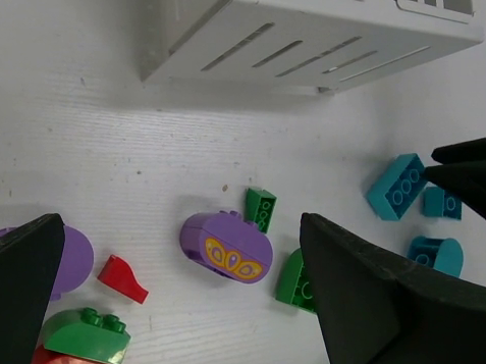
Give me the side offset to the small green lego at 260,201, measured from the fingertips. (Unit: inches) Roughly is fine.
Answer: 2 in right
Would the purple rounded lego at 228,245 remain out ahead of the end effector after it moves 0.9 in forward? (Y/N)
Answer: Y
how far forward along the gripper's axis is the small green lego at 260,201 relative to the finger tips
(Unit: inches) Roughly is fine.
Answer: roughly 4 in
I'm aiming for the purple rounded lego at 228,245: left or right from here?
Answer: right
